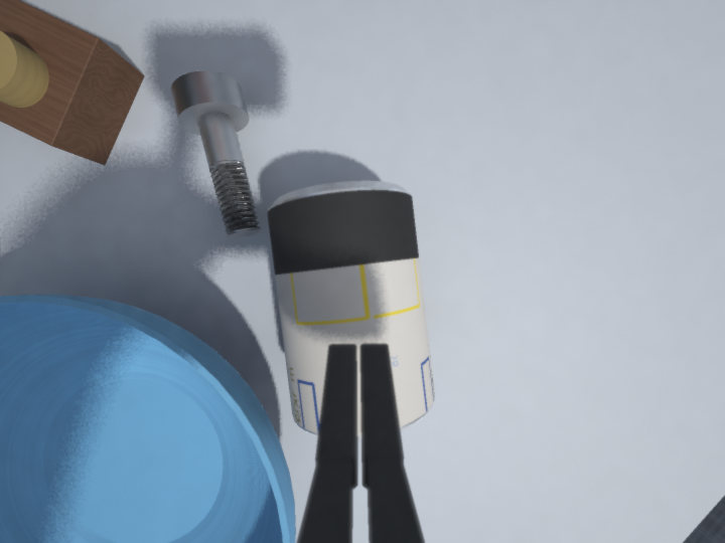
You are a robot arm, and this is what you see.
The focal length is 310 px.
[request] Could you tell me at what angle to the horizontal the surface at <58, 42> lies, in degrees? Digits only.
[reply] 0
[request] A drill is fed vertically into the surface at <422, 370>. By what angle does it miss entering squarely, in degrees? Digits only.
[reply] 55
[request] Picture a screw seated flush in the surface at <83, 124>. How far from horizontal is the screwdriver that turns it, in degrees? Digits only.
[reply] 0
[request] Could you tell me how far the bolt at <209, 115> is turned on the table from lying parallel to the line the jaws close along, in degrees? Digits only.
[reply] 77
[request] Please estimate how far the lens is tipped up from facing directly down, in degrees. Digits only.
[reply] 2
